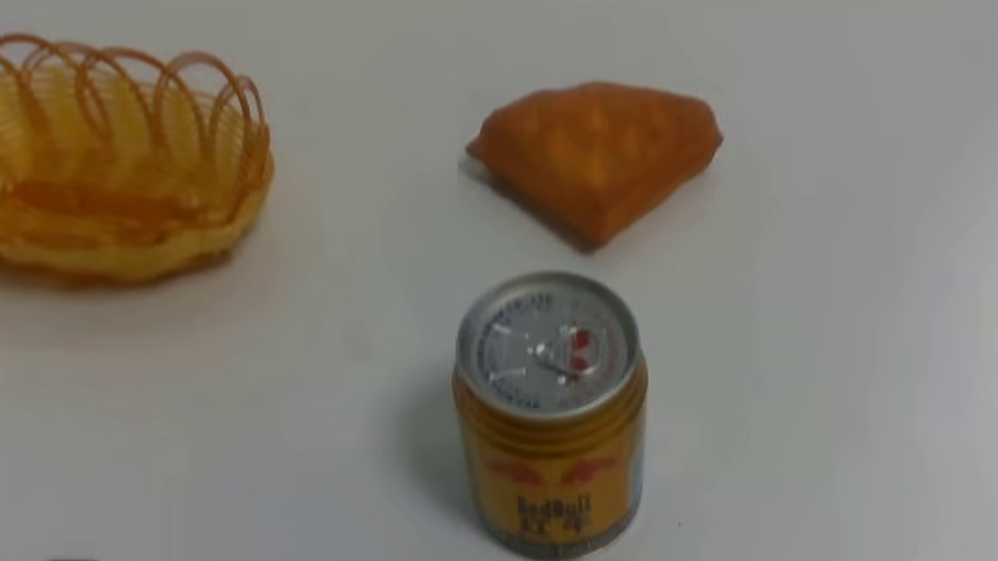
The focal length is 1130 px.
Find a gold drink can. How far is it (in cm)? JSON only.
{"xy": [550, 380], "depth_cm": 36.0}
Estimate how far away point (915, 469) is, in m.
0.43
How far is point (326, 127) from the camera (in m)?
0.56
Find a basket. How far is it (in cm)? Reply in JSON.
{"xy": [121, 176], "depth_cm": 51.7}
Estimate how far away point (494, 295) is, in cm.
37.9
